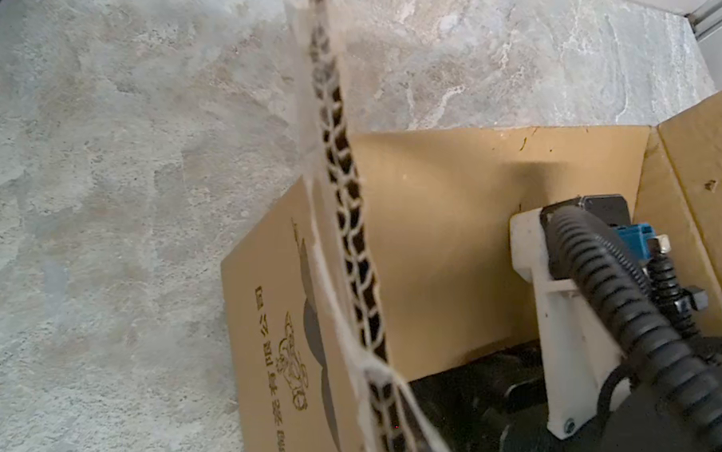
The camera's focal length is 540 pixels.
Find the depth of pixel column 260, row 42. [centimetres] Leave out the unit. 41.9
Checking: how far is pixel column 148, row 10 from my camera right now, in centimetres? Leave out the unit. 38.9
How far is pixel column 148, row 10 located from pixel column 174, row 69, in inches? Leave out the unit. 1.9
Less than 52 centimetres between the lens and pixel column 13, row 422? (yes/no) Yes.
